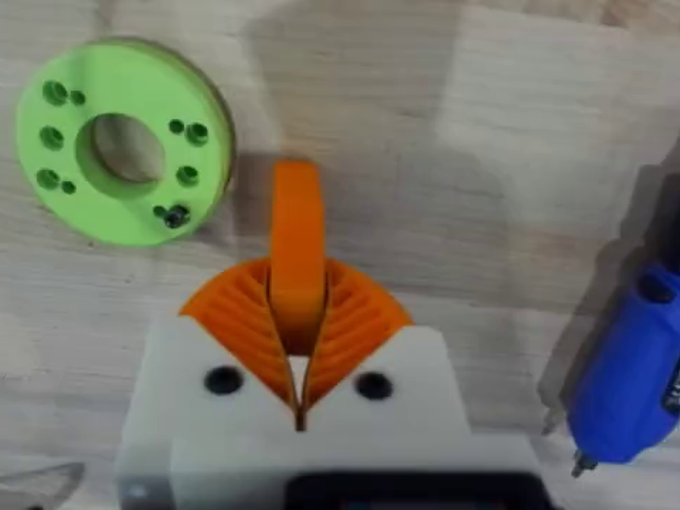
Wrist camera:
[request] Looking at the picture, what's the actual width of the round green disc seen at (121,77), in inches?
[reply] approximately 3.5 in
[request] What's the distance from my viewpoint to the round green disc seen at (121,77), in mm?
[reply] approximately 202 mm
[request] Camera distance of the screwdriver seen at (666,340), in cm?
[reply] approximately 23.5 cm
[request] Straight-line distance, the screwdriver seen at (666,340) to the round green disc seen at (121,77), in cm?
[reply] approximately 26.3 cm
